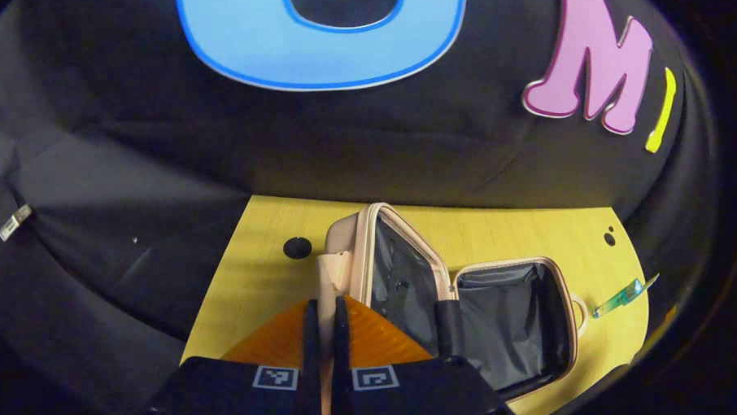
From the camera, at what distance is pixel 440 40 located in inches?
8.17

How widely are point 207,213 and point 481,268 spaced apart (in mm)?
562

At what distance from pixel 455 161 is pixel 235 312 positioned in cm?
45.4

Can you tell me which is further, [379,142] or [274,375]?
[379,142]

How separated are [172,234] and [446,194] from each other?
0.60 meters

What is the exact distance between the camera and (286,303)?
0.41 metres

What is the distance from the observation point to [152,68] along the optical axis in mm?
181

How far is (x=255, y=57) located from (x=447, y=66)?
200 millimetres

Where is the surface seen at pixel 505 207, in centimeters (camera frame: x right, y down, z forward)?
(33.6, 0.7, 58.2)

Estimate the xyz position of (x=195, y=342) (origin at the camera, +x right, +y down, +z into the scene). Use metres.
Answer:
(-0.271, 0.269, 0.310)

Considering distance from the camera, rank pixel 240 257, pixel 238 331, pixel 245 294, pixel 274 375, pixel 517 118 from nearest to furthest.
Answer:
1. pixel 274 375
2. pixel 517 118
3. pixel 238 331
4. pixel 245 294
5. pixel 240 257

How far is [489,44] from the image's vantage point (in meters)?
0.21

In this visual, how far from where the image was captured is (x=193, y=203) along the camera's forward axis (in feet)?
1.52

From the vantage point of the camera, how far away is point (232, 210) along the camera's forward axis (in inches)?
21.36

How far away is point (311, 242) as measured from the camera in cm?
50.6

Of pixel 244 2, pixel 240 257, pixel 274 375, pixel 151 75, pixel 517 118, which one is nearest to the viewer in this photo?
pixel 274 375

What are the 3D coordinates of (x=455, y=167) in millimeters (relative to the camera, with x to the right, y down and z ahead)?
(141, -70, 404)

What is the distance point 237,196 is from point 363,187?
0.28 metres

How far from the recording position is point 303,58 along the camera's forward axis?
0.700 feet

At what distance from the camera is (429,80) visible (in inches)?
9.83

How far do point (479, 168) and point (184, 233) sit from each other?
624 millimetres

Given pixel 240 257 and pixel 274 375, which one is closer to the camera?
pixel 274 375

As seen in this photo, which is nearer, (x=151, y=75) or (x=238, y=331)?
(x=151, y=75)
